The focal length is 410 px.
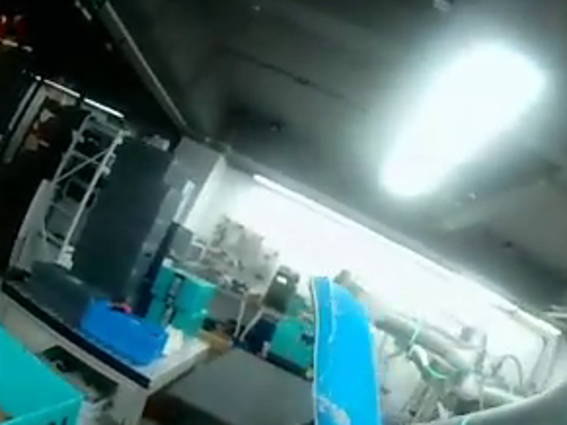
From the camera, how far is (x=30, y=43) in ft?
11.180

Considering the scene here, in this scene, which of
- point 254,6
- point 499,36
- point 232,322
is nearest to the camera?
point 499,36

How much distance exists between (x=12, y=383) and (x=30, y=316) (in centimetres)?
80.2

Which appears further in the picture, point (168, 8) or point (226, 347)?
point (168, 8)

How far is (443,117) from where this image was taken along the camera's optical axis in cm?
210.4

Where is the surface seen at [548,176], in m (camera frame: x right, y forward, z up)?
(1.830, 2.456, 0.310)

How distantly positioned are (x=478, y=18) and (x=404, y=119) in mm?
1274

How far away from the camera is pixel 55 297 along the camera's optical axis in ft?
4.641

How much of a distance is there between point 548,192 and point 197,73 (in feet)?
11.126

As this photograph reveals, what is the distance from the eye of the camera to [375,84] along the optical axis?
9.452ft

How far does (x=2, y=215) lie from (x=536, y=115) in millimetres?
4540

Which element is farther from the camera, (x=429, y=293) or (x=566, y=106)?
(x=429, y=293)

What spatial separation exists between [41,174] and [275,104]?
244.3cm

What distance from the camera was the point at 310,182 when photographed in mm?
4760

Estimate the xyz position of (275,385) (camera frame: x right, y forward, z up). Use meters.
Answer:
(-0.057, 1.951, -0.861)

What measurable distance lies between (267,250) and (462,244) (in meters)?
2.252

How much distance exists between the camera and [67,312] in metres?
1.383

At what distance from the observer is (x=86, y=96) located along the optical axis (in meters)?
3.945

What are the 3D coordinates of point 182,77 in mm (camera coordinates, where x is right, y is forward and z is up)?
(-1016, 3814, 1333)

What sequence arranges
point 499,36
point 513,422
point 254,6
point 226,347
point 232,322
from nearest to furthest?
1. point 513,422
2. point 499,36
3. point 226,347
4. point 254,6
5. point 232,322

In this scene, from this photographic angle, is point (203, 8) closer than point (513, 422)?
No

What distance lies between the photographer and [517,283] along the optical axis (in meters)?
4.169

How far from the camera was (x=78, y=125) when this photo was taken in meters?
3.737
